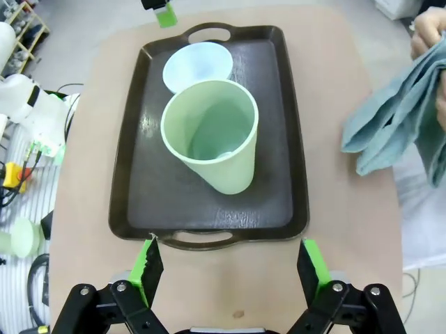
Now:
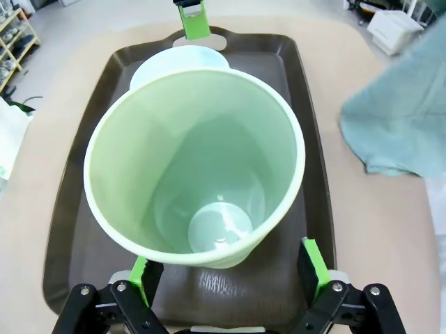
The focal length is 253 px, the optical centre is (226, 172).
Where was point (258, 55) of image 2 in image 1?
[255, 42]
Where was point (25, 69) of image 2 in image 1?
[37, 57]
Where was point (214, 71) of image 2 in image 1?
[220, 79]
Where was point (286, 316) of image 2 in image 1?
[277, 224]
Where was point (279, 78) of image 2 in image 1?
[271, 60]
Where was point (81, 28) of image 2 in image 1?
[88, 12]
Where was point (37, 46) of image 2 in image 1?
[47, 34]
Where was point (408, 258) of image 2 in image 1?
[368, 189]
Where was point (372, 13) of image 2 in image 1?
out of view
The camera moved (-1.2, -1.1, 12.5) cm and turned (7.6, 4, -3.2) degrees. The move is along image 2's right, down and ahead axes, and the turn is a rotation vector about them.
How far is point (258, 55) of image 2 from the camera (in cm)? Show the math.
Match in image 1: (255, 42)
Lens distortion: too large to triangulate
Depth ≈ 34.8 cm
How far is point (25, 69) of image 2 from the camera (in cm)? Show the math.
Match in image 1: (37, 57)
Lens distortion: too large to triangulate
Depth ≈ 198.6 cm
